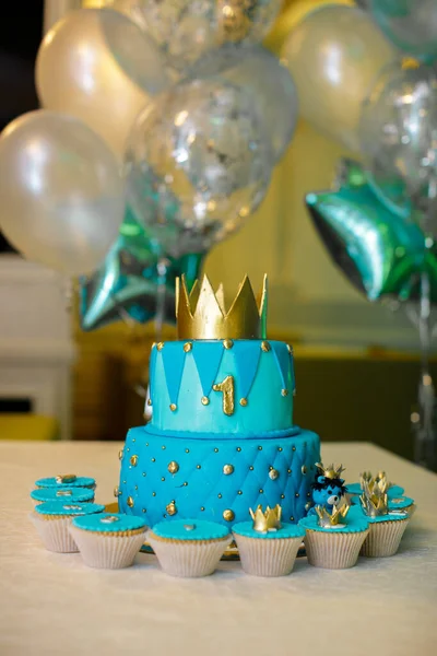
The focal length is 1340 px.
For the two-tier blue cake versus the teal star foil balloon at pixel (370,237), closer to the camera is the two-tier blue cake.
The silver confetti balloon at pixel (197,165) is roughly 0.3 m across.
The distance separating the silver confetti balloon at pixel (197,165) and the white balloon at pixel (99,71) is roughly 0.3 m.
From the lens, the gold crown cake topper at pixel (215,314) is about 1.5 m away.
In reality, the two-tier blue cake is 0.2 m wide.
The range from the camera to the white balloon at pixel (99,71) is 2.3 m.
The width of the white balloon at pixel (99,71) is 0.2 m.
